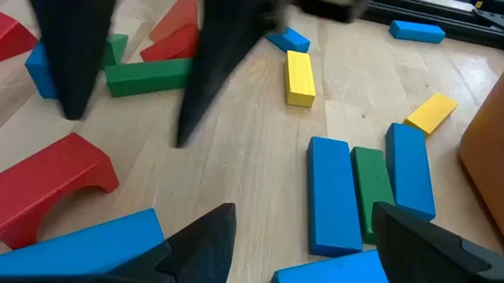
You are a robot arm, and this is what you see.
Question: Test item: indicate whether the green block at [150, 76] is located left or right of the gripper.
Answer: left

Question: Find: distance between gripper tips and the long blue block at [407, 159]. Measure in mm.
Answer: 155

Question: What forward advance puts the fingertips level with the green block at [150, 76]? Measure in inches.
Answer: 6.0

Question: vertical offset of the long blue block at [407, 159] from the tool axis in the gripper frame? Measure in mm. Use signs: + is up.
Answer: -22

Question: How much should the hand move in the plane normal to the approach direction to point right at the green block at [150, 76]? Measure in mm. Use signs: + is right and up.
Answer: (-112, 39)

